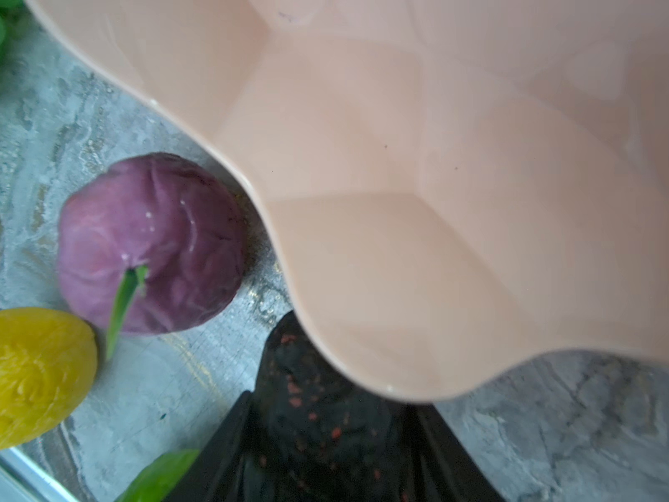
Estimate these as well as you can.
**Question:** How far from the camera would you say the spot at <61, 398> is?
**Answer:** approximately 11.5 centimeters

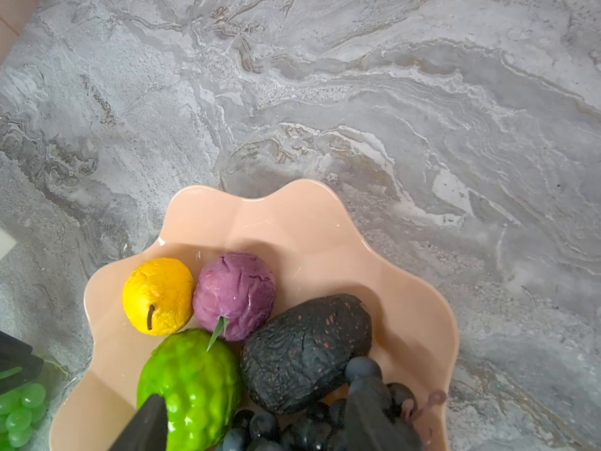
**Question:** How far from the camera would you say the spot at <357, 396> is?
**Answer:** approximately 9.3 centimeters

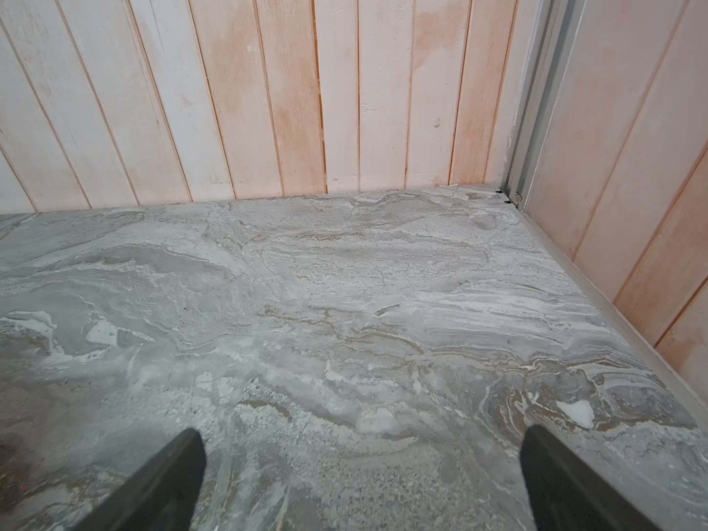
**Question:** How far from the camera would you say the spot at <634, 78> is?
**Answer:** approximately 30.3 centimeters

